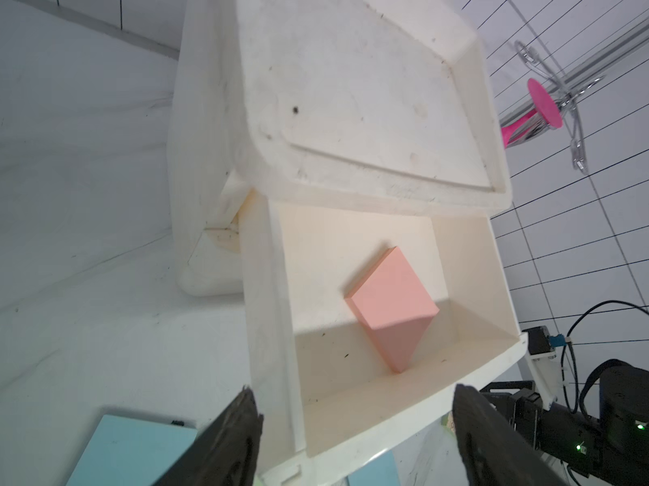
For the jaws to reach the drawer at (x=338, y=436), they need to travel 0.6 cm left, 5.2 cm down and 1.8 cm forward.
